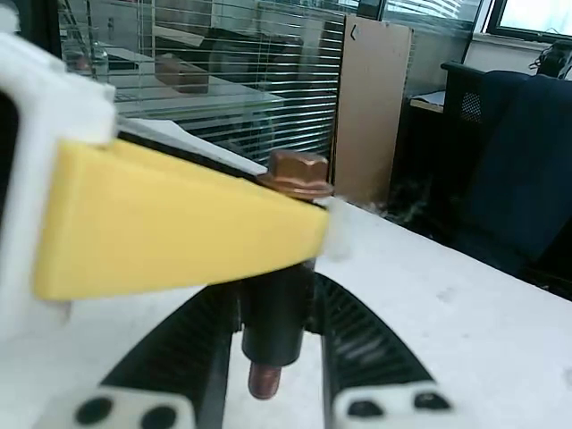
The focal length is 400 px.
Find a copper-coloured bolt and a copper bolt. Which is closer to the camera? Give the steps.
Copper-coloured bolt: pixel (297, 174), depth ≈ 10.7 cm
Copper bolt: pixel (264, 375), depth ≈ 13.1 cm
Depths: 10.7 < 13.1
Closer: copper-coloured bolt
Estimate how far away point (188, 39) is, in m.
0.740
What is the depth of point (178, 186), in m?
0.069
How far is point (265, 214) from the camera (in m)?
0.091
